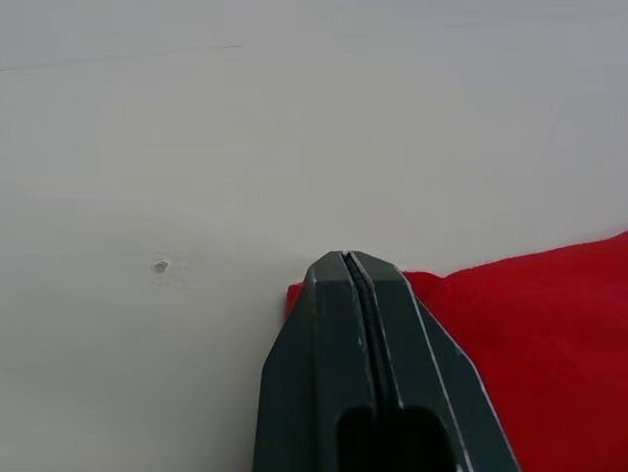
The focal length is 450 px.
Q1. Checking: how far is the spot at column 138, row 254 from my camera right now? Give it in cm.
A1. Somewhere near 10.4 cm.

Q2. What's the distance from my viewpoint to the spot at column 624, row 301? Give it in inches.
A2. Its depth is about 4.3 in.

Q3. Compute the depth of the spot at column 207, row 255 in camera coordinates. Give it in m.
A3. Roughly 0.107 m.

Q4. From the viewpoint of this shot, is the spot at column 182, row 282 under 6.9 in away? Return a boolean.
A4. true

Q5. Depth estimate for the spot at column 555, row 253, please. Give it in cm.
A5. I'd say 11.8 cm.

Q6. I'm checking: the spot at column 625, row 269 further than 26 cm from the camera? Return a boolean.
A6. false

